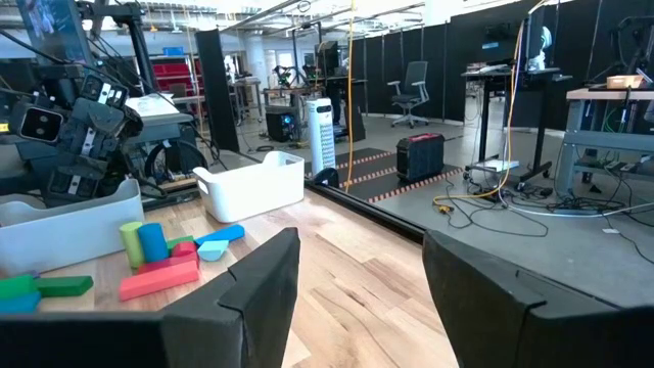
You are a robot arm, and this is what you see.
**Question:** Tell me the along-axis distance from the gripper's tips to the red block at [157, 280]. Measure in centimetres.
**Answer:** 25.0 centimetres

**Question:** For the fingers to point straight at the red block at [157, 280], how much horizontal and vertical travel is needed? Measure in centimetres.
**Answer:** 23.0 centimetres left, then 20.2 centimetres down

